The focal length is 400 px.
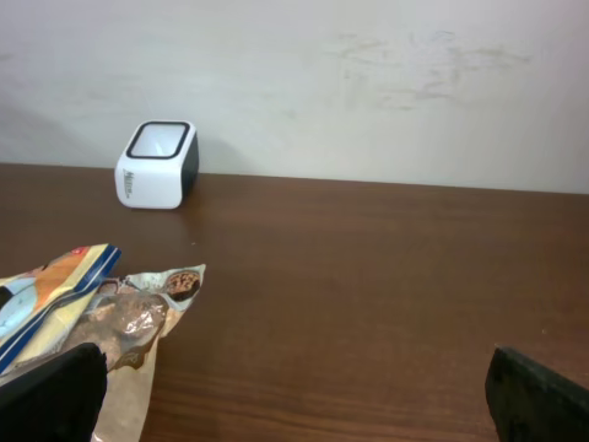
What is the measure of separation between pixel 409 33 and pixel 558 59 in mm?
196

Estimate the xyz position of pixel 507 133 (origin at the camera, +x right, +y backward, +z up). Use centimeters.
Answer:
(30.4, -56.5, 12.5)

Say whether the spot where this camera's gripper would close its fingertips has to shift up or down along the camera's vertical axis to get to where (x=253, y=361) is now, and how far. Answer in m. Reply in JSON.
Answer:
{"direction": "down", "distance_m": 0.076}

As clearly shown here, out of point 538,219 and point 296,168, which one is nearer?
point 538,219

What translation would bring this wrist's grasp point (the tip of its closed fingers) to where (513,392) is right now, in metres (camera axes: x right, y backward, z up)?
(0.047, 0.011, -0.002)

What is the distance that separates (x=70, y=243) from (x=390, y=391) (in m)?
0.390

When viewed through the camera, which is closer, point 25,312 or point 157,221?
point 25,312

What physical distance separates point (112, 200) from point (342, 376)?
16.65 inches

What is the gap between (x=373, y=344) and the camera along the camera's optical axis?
0.328 metres

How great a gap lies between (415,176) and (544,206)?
0.594ft

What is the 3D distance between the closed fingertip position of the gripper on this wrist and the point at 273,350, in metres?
0.239

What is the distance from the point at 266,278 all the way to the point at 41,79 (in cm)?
50.9

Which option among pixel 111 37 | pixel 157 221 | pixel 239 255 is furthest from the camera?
pixel 111 37

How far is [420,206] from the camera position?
0.552m

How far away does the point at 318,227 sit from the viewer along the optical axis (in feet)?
1.638

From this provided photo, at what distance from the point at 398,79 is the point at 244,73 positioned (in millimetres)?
217

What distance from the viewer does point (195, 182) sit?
62.1 cm

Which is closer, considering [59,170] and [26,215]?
[26,215]

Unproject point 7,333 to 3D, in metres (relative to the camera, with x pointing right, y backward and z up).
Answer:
(-0.180, -0.248, -0.071)

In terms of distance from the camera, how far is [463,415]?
271 mm

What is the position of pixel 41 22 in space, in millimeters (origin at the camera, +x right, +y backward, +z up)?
(-371, -576, 290)

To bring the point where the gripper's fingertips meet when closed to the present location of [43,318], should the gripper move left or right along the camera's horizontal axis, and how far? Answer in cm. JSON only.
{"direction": "left", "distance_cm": 16.9}

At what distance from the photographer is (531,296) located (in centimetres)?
38.2

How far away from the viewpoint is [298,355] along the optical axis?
1.041 feet

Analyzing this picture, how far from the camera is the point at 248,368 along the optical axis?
12.05 inches

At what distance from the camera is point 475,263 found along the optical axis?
43.2 cm

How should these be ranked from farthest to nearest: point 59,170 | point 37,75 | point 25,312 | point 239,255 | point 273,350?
point 59,170 → point 37,75 → point 239,255 → point 273,350 → point 25,312
